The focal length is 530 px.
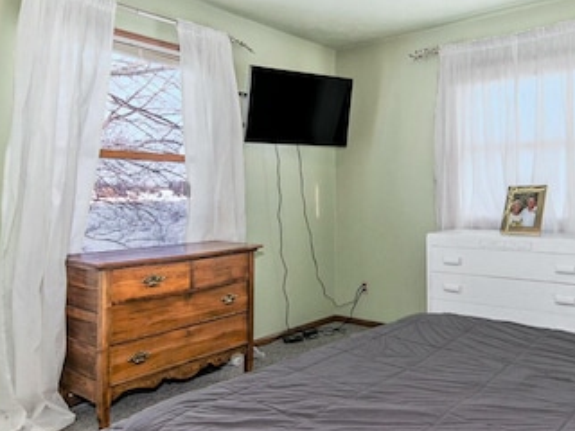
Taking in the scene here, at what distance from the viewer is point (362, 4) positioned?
3.58 meters

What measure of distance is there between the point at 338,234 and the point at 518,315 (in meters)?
1.98

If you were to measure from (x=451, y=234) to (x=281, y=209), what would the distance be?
147cm

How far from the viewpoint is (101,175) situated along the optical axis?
3.37 meters

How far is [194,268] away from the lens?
3126 mm

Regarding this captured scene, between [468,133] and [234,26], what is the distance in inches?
75.9

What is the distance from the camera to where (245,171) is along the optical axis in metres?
4.06

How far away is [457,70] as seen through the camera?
386cm

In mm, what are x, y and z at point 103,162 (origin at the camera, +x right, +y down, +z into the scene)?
(-1087, -334, 3362)

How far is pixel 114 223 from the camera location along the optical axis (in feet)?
11.3

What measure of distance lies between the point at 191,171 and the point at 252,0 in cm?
124

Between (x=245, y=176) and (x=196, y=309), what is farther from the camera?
(x=245, y=176)

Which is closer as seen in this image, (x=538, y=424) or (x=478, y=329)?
(x=538, y=424)

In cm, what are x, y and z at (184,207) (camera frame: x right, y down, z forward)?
(-68, -7, 374)

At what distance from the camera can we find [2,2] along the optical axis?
2857mm

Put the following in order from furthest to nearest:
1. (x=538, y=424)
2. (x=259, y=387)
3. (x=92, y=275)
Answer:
1. (x=92, y=275)
2. (x=259, y=387)
3. (x=538, y=424)

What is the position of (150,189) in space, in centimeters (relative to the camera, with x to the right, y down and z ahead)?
(-87, -18, 360)

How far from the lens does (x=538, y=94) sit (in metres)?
3.43

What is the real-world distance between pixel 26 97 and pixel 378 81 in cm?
272

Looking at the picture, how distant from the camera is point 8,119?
9.50ft

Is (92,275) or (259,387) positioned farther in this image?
(92,275)

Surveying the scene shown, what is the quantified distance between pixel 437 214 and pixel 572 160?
108 centimetres

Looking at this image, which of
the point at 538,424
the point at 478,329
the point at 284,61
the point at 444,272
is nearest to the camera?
the point at 538,424
